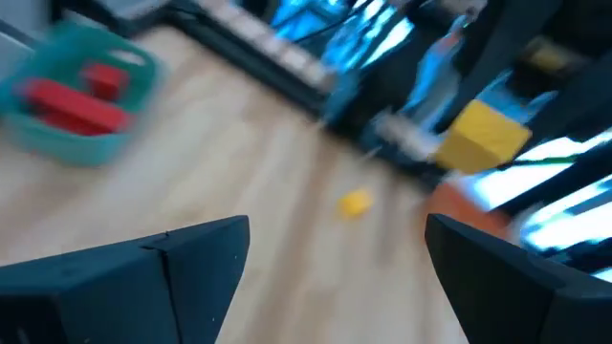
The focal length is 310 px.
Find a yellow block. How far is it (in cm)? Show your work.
Position in the image: (485, 139)
Edge pixels: (465, 173), (500, 114)
Span in pixels = √((500 − 465)² + (173 − 114)²) = 69 px
Real span ≈ 3.0 cm
Depth = focal length × real span ÷ span in pixels = 310 × 3.0 ÷ 69 = 13.5 cm
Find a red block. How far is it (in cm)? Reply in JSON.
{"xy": [107, 79], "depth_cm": 35.4}
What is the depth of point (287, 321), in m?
0.331
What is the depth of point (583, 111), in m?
0.140
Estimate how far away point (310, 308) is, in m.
0.352
